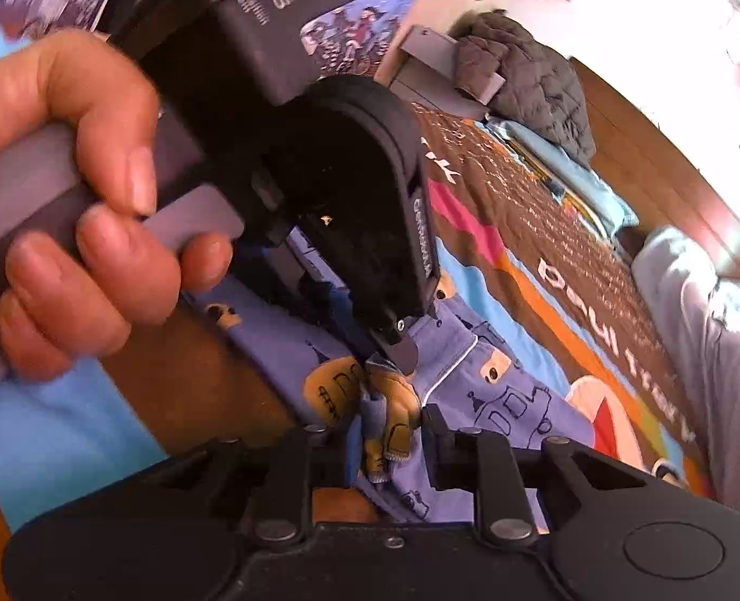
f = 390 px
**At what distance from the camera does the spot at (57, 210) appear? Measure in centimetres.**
7.6 centimetres.

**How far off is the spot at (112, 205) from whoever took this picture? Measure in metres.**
I'd say 0.079 metres.

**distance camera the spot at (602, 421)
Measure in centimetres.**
Estimated at 33.1 centimetres.

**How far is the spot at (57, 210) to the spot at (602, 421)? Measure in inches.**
The distance is about 16.6 inches.

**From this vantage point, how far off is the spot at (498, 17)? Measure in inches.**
Close to 54.9 inches.

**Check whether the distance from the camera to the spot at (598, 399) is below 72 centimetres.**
Yes

